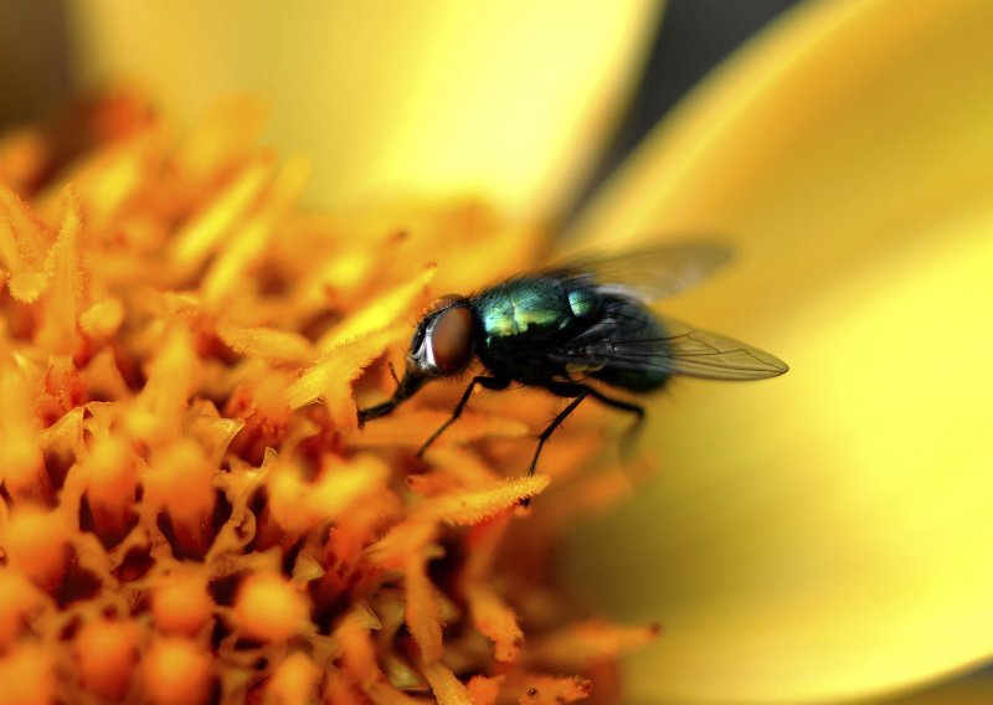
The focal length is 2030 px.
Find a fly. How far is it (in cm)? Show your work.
Pixel: (575, 336)
Endpoints: (359, 411), (783, 363)
Size in the image = √((783 - 359)² + (411 - 363)²) = 427 px
Physical size ≈ 1.1 cm
Distance from the camera = focal length × physical size / size in the image = 2030 × 1.1 / 427 = 5.2 cm
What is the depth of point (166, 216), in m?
0.059
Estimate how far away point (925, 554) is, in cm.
5.8
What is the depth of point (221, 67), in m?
0.070
